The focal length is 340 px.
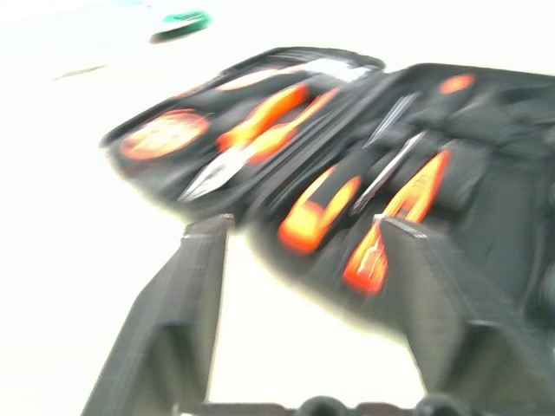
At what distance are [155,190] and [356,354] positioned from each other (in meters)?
0.131

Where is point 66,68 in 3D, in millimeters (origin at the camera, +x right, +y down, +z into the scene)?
(-282, -189, 457)

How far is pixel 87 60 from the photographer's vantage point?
0.479 metres

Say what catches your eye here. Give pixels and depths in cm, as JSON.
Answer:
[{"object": "round orange tape measure", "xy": [166, 133], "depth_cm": 22.9}, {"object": "orange-handled pliers", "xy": [260, 139], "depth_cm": 21.5}, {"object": "pale worktop", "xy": [78, 234], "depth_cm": 21.3}]

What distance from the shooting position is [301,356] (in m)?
0.140

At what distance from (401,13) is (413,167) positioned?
43.0 centimetres

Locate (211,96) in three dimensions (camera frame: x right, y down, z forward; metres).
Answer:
(-0.050, -0.086, 0.261)

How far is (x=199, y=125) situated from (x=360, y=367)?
0.181m

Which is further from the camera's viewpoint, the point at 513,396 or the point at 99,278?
the point at 99,278

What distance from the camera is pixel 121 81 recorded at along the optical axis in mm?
419

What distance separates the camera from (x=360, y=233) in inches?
6.49

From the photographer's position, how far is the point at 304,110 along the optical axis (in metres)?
0.248

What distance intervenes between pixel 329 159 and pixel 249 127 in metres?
0.060

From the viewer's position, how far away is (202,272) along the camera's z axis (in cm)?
8.4

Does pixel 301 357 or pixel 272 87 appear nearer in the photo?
pixel 301 357

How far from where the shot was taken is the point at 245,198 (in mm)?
180

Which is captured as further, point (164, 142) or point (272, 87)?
point (272, 87)

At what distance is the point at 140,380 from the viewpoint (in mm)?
80
